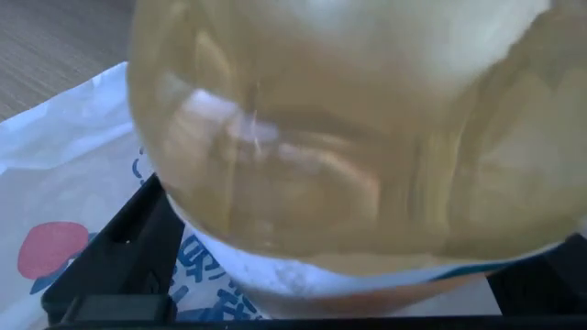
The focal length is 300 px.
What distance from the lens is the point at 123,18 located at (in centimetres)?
20.8

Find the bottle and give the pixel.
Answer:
(348, 137)

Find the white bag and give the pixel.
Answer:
(64, 211)
